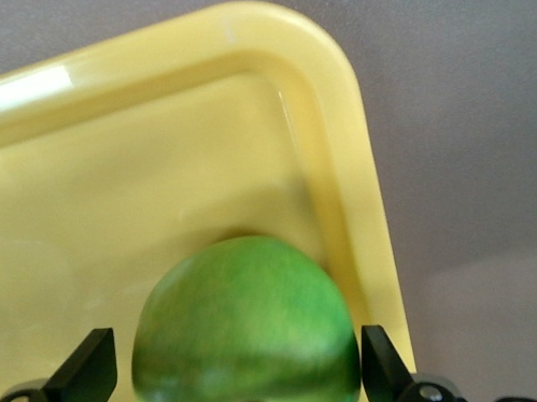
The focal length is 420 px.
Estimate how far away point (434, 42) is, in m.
0.156
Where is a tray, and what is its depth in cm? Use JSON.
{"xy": [83, 170], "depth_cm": 16.9}
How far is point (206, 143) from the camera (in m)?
0.166
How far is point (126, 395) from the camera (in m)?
0.215
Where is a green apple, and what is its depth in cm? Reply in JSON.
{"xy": [245, 353], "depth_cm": 12.4}
